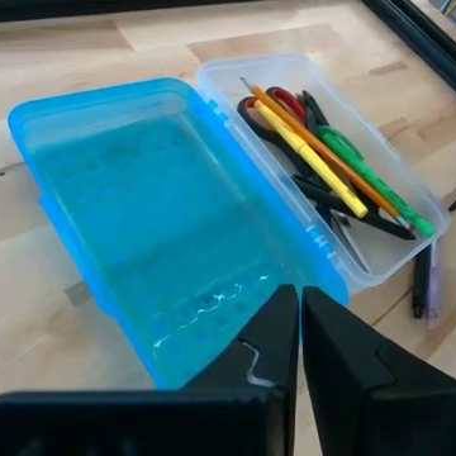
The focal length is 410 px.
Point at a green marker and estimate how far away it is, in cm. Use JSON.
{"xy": [332, 138], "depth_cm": 36.5}
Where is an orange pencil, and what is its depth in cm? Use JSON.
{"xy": [265, 99], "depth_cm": 35.8}
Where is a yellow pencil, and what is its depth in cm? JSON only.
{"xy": [290, 137], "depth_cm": 35.1}
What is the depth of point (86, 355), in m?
0.23
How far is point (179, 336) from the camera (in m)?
0.25
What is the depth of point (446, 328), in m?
0.34
